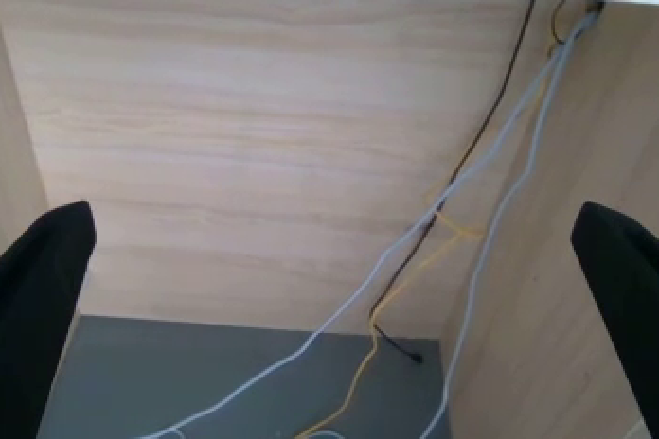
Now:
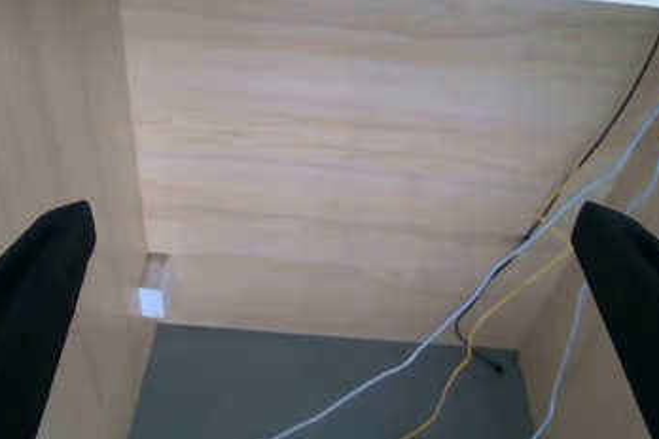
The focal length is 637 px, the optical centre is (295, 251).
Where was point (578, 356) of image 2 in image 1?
[479, 345]
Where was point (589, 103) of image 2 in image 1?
[468, 89]
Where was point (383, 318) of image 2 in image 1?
[300, 309]
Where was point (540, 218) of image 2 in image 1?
[433, 205]
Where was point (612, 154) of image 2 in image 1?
[498, 141]
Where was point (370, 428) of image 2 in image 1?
[281, 418]
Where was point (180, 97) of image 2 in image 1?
[66, 86]
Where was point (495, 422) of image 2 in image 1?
[407, 413]
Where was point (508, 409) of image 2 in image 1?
[422, 400]
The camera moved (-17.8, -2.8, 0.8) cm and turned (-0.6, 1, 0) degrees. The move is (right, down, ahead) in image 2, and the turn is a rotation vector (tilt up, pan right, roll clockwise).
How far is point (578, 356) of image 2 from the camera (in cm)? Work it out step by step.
Match in image 1: (479, 345)
Lens distortion: small
With the camera's turn undone = (479, 345) rotated by (0.6, -1, 0) degrees = (467, 338)
Shift in x = 467 − 578 = -111 px
Pixels from centre = 467 − 295 = 172 px
Depth = (focal length × move right − pixels from centre × move ahead) ÷ shift = (637 × (-17.8) − 172 × 0.8) ÷ (-111) = (-11338.6 − 137.6) ÷ (-111) = -11476.2 ÷ (-111) = 103.4 cm
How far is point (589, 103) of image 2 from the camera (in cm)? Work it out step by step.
Match in image 1: (468, 89)
Lens distortion: small
With the camera's turn undone = (468, 89) rotated by (0.6, -1, 0) degrees = (457, 83)
Shift in x = 457 − 589 = -132 px
Pixels from centre = 457 − 295 = 162 px
Depth = (focal length × move right − pixels from centre × move ahead) ÷ shift = (637 × (-17.8) − 162 × 0.8) ÷ (-132) = (-11338.6 − 129.6) ÷ (-132) = -11468.2 ÷ (-132) = 86.9 cm
